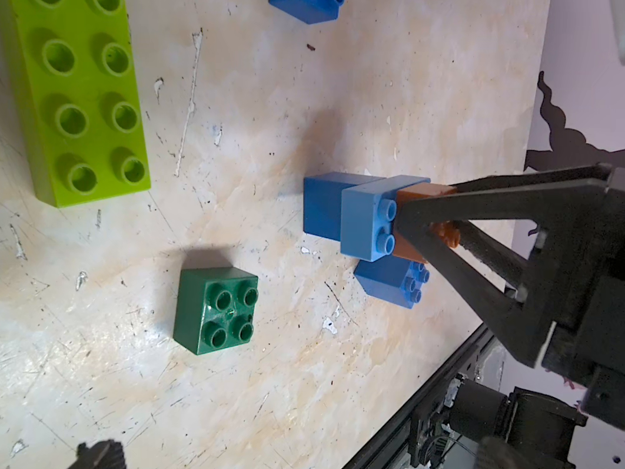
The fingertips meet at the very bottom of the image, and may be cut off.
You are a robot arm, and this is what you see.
Where do I need to move, side to side and up and down, to be pointing at the lime oblong brick in metres? Number only. Positive means right and up.
Answer: -0.066, 0.076
